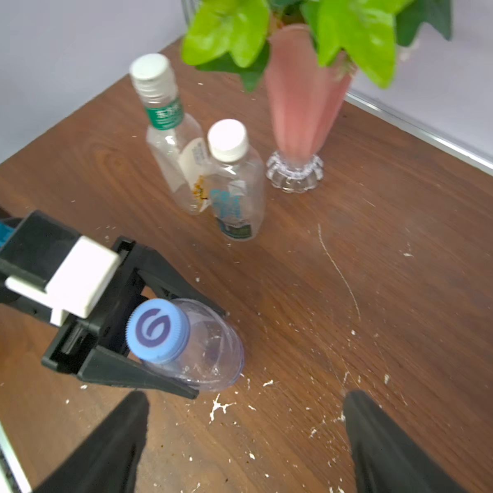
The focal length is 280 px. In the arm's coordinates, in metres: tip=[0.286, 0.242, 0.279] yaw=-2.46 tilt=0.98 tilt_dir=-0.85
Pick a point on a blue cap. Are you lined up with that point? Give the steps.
Blue cap: at (159, 325)
Spot straight below the gripper: (247, 412)
Offset right in the picture ≈ -0.047 m
Offset up in the picture ≈ 0.038 m
Picture right, in the arm's axes = (cos(yaw), sin(yaw)) = (cos(-2.46), sin(-2.46)) = (-0.777, -0.630)
Picture up, in the arm's axes = (-sin(yaw), cos(yaw)) = (0.630, -0.777)
Move = offset right × picture right + offset up × picture up = -0.047 × (-0.777, -0.630) + 0.038 × (0.630, -0.777) = (0.060, 0.000) m
Goal = tip + move = (0.286, 0.242) + (0.060, 0.000) = (0.346, 0.242) m
Length of the move = √(0.060² + 0.000²) = 0.060 m
Lined up (within 0.02 m)? 0.060 ≥ 0.02, so no
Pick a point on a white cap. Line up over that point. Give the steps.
White cap: at (227, 136)
Spot straight below the gripper: (247, 412)
Offset right in the picture ≈ -0.016 m
Offset up in the picture ≈ 0.238 m
Picture right, in the arm's axes = (cos(yaw), sin(yaw)) = (cos(-2.46), sin(-2.46)) = (-0.777, -0.630)
Picture up, in the arm's axes = (-sin(yaw), cos(yaw)) = (0.630, -0.777)
Move = offset right × picture right + offset up × picture up = -0.016 × (-0.777, -0.630) + 0.238 × (0.630, -0.777) = (0.162, -0.175) m
Goal = tip + move = (0.286, 0.242) + (0.162, -0.175) = (0.448, 0.067) m
Length of the move = √(0.162² + (-0.175)²) = 0.238 m
Already lined up (within 0.02 m)? 0.238 ≥ 0.02, so no
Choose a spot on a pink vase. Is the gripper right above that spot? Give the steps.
Pink vase: at (307, 88)
Spot straight below the gripper: (247, 412)
Offset right in the picture ≈ 0.065 m
Offset up in the picture ≈ 0.266 m
Picture right, in the arm's axes = (cos(yaw), sin(yaw)) = (cos(-2.46), sin(-2.46)) = (-0.777, -0.630)
Picture up, in the arm's axes = (-sin(yaw), cos(yaw)) = (0.630, -0.777)
Move = offset right × picture right + offset up × picture up = 0.065 × (-0.777, -0.630) + 0.266 × (0.630, -0.777) = (0.117, -0.248) m
Goal = tip + move = (0.286, 0.242) + (0.117, -0.248) = (0.403, -0.006) m
Length of the move = √(0.117² + (-0.248)²) = 0.274 m
Lined up (within 0.02 m)? 0.274 ≥ 0.02, so no
